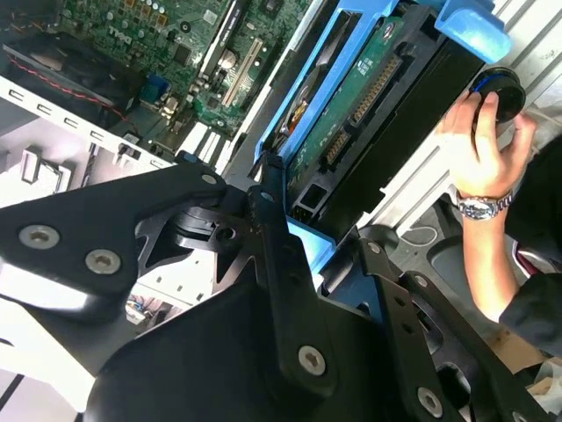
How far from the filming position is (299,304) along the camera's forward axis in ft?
0.24

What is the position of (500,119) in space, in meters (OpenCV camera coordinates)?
(0.258, -0.105, 0.402)

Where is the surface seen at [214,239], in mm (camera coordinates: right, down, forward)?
(-20, 9, 108)

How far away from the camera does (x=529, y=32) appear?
0.40 meters

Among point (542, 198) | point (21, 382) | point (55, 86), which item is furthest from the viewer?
point (21, 382)

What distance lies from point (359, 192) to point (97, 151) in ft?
1.43

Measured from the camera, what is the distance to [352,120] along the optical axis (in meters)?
0.12

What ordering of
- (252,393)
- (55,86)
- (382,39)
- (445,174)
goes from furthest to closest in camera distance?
1. (445,174)
2. (55,86)
3. (382,39)
4. (252,393)

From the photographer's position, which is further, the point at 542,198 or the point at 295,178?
the point at 542,198

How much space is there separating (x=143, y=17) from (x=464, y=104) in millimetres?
377

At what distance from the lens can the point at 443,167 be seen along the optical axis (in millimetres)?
496

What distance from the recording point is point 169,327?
65 mm

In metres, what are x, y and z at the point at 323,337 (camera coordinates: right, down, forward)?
(0.009, 0.026, 0.070)

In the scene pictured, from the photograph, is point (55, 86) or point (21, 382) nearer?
point (55, 86)

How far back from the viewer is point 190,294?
25.39 inches

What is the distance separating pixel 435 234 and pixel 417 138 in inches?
61.36

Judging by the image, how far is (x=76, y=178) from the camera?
0.51 m

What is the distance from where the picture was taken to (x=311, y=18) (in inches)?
9.78

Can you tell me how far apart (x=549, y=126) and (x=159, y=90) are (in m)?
0.71

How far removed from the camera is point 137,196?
8.7cm

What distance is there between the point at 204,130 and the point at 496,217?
16.63 inches

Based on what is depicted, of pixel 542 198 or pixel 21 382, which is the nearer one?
pixel 542 198
